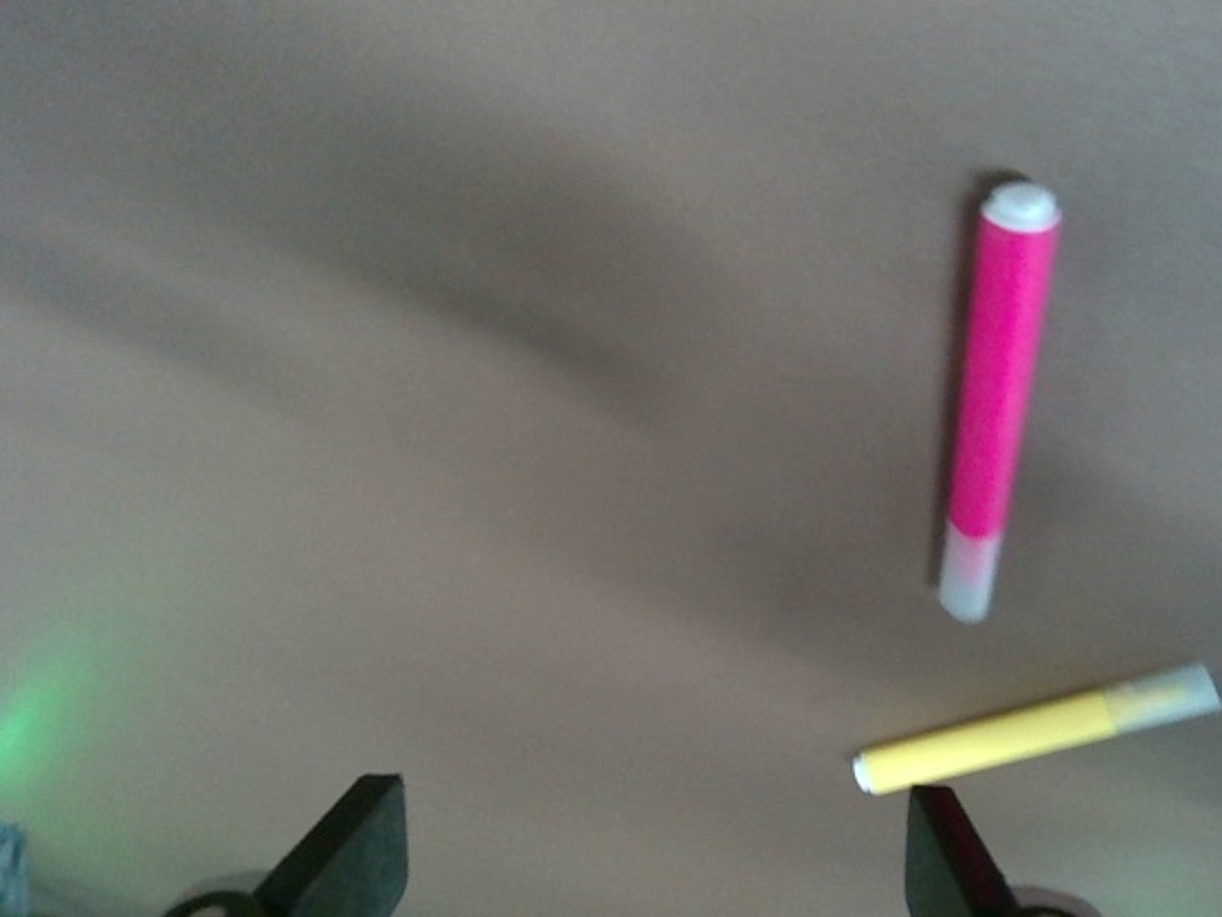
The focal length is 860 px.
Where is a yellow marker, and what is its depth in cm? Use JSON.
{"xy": [1170, 695], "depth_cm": 29.2}
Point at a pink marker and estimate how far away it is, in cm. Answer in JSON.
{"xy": [1018, 234], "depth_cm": 18.5}
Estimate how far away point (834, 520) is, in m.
0.258
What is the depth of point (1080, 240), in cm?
19.5
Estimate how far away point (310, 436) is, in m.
0.248
